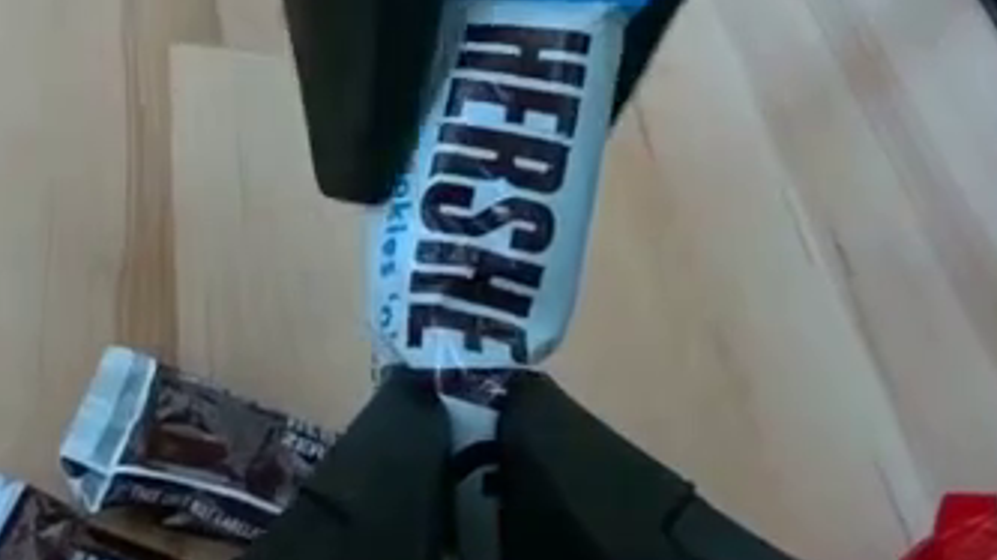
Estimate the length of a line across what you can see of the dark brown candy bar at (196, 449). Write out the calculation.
True size ≈ 2.6 cm
Endpoints: (166, 522), (221, 389)
Size in pixels = √((221 - 166)² + (522 - 389)²) = 144 px
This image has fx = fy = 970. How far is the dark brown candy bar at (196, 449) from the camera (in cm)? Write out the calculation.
Distance from the camera = focal length × true size / size in pixels = 970 × 2.6 / 144 = 17.5 cm
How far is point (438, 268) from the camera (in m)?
0.102
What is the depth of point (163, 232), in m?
0.205
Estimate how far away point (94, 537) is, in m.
0.160
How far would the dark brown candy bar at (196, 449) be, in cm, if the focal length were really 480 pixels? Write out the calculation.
Distance from the camera = focal length × true size / size in pixels = 480 × 2.6 / 144 = 8.7 cm
